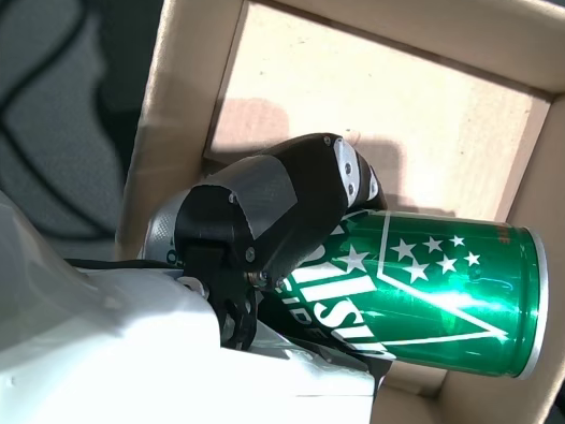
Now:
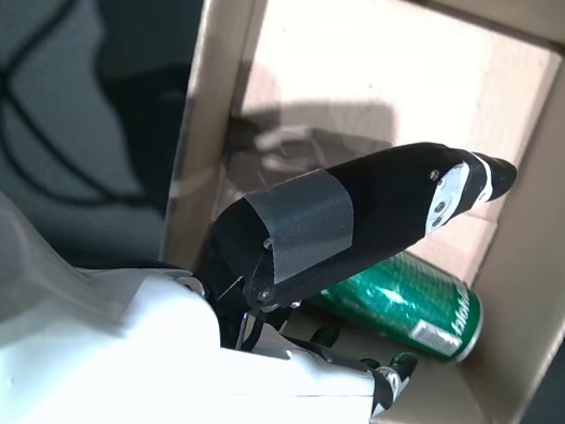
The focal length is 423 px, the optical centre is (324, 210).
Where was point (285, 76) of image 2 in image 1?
[263, 118]
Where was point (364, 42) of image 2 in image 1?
[345, 85]
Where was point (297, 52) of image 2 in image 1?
[276, 94]
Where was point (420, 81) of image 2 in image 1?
[403, 125]
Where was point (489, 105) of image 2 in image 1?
[475, 152]
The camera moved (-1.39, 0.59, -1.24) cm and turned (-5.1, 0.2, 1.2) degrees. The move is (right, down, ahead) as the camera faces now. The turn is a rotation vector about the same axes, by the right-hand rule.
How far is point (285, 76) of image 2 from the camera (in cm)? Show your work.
Match in image 1: (263, 118)
Lens distortion: small
Without the rotation = (263, 118) rotated by (5.1, -0.2, -1.2) degrees = (258, 79)
Parallax in x = 258 - 285 = -27 px
Pixels from centre = 258 - 324 = -66 px
Depth = (focal length * move right - pixels from centre * move ahead) / parallax = (423 * (-1.39) - (-66) * (-1.24)) / (-27) = (-587.97 - 81.84) / (-27) = -669.81 / (-27) = 24.8 cm
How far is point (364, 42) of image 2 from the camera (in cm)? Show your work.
Match in image 1: (345, 85)
Lens distortion: small
Without the rotation = (345, 85) rotated by (5.1, -0.2, -1.2) degrees = (341, 42)
Parallax in x = 341 - 364 = -23 px
Pixels from centre = 341 - 324 = 17 px
Depth = (focal length * move right - pixels from centre * move ahead) / parallax = (423 * (-1.39) - 17 * (-1.24)) / (-23) = (-587.97 - (-21.08)) / (-23) = -566.89 / (-23) = 24.6 cm
